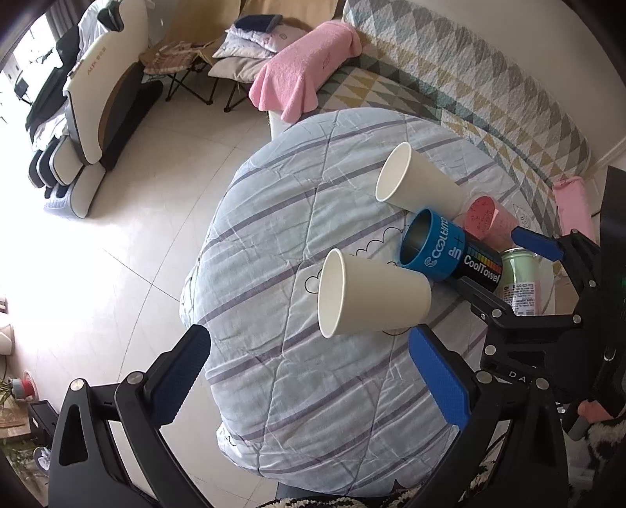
Where in the image do you see the striped quilt, and how far from the camera (in meters)?
column 294, row 391, 0.204 m
